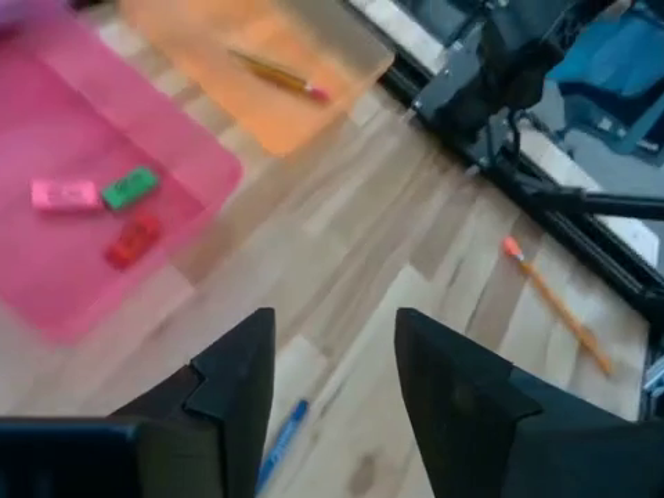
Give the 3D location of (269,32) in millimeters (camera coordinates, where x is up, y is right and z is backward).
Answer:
(260, -76, -535)

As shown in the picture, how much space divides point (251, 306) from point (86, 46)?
0.256 meters

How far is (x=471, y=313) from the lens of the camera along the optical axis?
479 mm

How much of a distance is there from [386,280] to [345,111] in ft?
0.703

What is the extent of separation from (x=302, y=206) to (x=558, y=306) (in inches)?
12.99

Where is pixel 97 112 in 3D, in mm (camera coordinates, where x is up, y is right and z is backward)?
(122, -209, -385)

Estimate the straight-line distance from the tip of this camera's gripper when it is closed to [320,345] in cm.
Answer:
28.3

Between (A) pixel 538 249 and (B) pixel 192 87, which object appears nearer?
(B) pixel 192 87

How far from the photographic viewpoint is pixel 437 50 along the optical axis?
26.25 inches

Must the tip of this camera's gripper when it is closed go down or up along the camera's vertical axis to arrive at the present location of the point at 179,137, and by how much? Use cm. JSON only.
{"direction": "up", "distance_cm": 11.6}

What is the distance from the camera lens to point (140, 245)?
348 millimetres

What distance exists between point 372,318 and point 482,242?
194 millimetres

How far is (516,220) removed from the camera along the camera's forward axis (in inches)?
23.06

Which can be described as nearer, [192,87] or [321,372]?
[321,372]

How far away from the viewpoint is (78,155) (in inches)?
14.18

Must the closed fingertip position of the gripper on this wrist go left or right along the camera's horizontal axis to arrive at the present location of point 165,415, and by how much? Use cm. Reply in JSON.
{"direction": "left", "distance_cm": 2.4}

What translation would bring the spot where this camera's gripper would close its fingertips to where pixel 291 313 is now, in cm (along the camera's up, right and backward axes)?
(-3.5, -3.8, -27.6)

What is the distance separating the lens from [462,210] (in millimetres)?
548

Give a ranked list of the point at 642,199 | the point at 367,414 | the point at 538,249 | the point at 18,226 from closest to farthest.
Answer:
1. the point at 18,226
2. the point at 367,414
3. the point at 642,199
4. the point at 538,249

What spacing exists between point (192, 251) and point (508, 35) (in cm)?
39.4

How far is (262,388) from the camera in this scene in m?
0.085

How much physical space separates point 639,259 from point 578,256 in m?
0.095

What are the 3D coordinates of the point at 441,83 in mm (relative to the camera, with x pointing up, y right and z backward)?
(215, 142, -593)

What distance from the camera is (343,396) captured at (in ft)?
1.226

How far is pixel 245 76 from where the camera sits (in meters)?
0.485

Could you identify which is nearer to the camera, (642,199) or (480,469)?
(480,469)

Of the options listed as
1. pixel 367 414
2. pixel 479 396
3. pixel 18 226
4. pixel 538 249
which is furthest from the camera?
pixel 538 249
